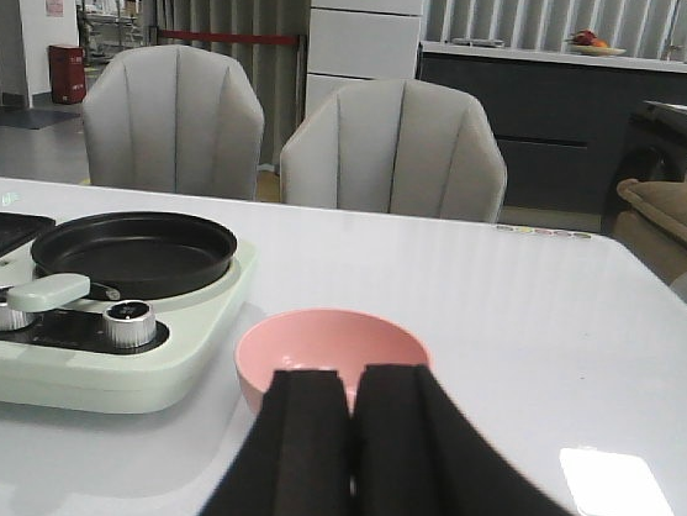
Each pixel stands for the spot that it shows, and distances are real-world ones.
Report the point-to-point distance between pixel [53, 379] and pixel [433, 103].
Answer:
110.5 centimetres
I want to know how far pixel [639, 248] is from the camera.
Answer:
153.0 centimetres
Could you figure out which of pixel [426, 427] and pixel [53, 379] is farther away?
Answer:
pixel [53, 379]
